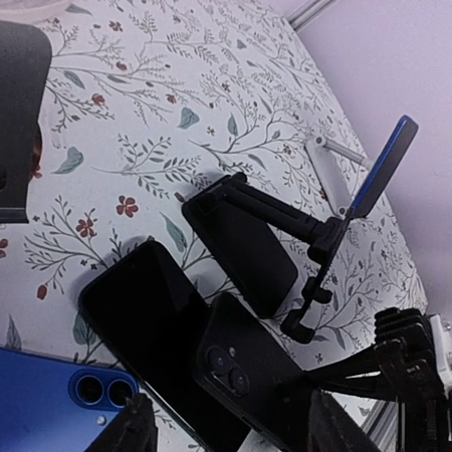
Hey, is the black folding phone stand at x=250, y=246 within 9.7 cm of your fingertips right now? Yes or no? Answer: No.
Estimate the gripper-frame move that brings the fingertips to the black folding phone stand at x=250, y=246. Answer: Right by 1.4 cm / down by 4.3 cm / forward by 19.1 cm.
